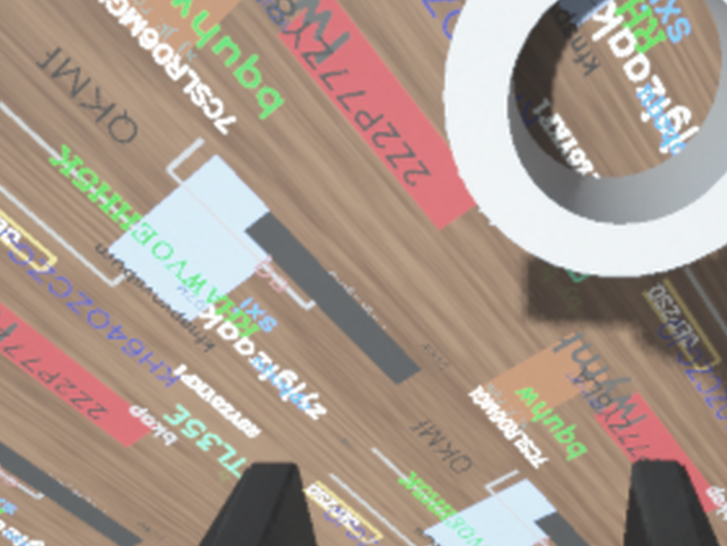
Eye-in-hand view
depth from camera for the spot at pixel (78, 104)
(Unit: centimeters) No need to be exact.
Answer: ~30 cm
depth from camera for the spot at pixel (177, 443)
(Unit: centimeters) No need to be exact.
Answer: ~37 cm
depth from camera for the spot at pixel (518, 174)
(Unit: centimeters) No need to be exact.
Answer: ~22 cm
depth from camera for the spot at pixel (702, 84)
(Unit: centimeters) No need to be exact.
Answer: ~23 cm
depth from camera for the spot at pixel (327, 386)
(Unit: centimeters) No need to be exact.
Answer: ~33 cm
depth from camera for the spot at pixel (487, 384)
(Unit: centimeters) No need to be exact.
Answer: ~31 cm
